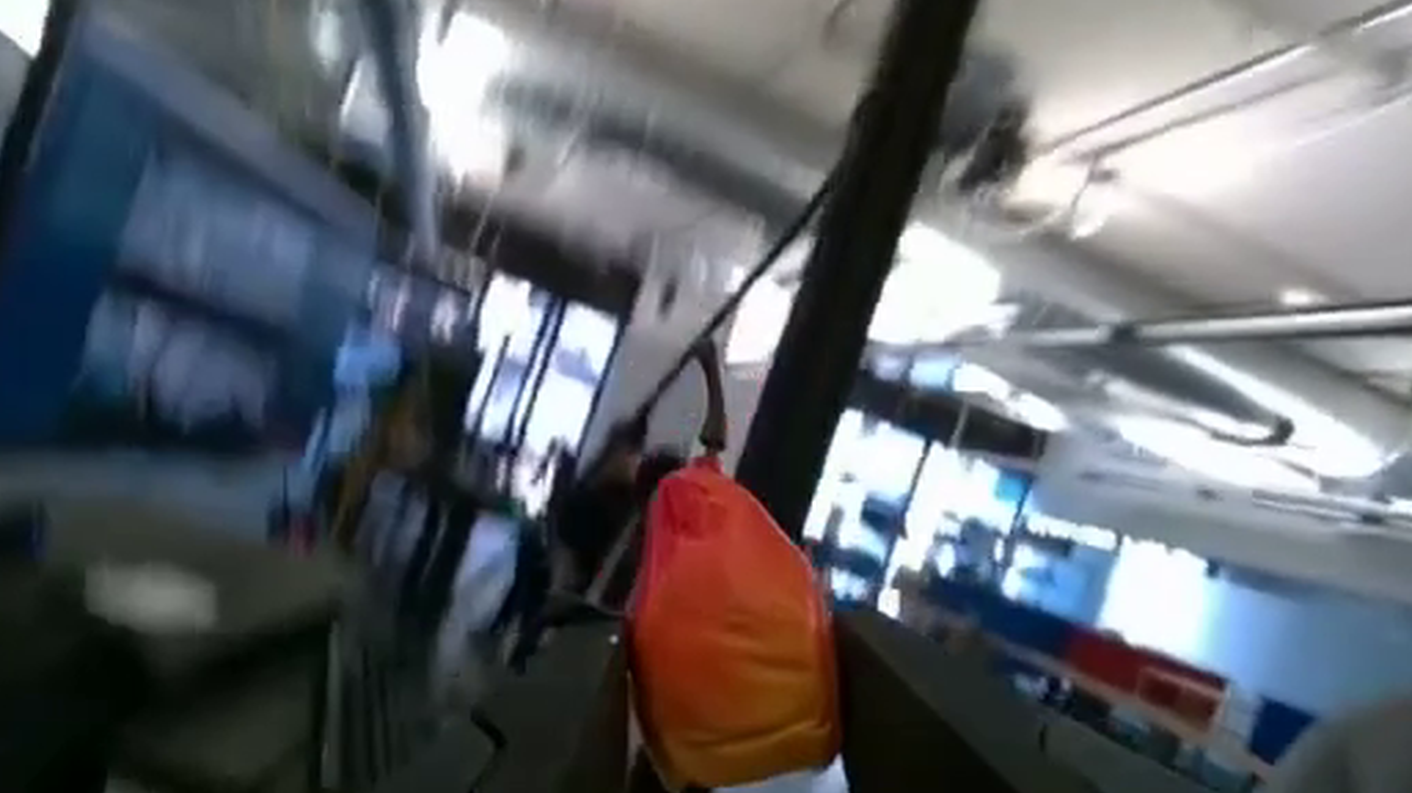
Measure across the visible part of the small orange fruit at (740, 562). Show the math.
Physical size ≈ 2.1 cm
Endpoints: (634, 577), (806, 554)
Size in the image = √((806 − 634)² + (577 − 554)²) = 174 px
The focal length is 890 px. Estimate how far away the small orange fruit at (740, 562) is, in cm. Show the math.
Depth = focal length × physical size / size in the image = 890 × 2.1 / 174 = 10.7 cm
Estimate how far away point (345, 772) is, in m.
0.83
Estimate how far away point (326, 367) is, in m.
1.35
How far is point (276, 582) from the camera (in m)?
1.20
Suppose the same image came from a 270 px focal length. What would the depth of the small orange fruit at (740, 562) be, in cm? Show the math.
Depth = focal length × physical size / size in the image = 270 × 2.1 / 174 = 3.3 cm
